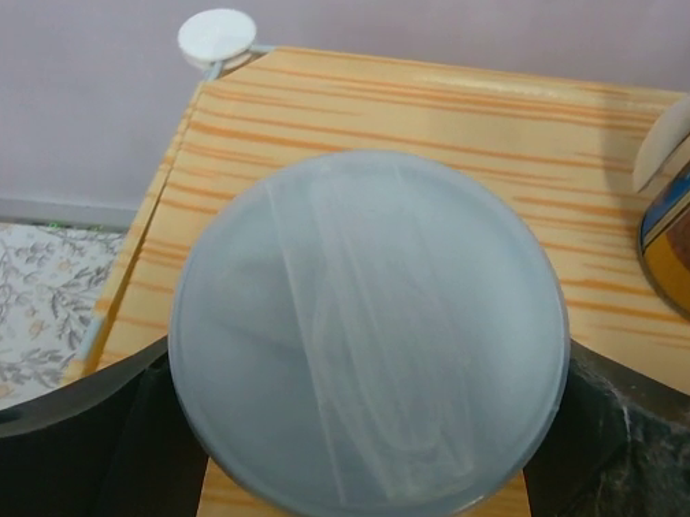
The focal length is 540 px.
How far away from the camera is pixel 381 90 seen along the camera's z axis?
23.3 cm

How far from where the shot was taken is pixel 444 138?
0.222m

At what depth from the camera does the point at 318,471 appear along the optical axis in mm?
87

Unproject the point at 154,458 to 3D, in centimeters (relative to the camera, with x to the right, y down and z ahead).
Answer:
(-3.6, 3.8, 10.3)

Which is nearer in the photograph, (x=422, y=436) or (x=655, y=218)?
(x=422, y=436)

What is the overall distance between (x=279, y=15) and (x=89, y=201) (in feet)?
1.095

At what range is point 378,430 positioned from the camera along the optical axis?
8.9 cm

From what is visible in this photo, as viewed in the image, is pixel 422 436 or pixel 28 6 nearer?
pixel 422 436

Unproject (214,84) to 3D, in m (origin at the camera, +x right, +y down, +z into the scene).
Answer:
(-0.056, -0.075, 0.233)

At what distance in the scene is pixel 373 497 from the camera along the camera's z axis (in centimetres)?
8.5

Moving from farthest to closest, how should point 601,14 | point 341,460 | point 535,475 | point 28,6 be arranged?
point 28,6 > point 601,14 > point 535,475 > point 341,460

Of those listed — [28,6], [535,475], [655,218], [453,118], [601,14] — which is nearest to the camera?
[535,475]

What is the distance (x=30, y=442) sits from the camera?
6.8 centimetres

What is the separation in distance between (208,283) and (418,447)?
0.047m

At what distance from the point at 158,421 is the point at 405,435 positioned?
4.9 cm

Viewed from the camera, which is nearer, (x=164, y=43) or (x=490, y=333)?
(x=490, y=333)

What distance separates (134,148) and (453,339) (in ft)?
1.574

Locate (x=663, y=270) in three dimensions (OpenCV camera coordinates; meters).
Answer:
(0.113, 0.004, 0.185)

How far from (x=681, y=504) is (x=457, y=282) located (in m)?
0.048

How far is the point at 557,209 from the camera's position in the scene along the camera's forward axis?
20.7 cm

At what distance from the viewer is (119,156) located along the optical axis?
1.703 ft

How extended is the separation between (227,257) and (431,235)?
38 mm

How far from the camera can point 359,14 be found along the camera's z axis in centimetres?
36.4
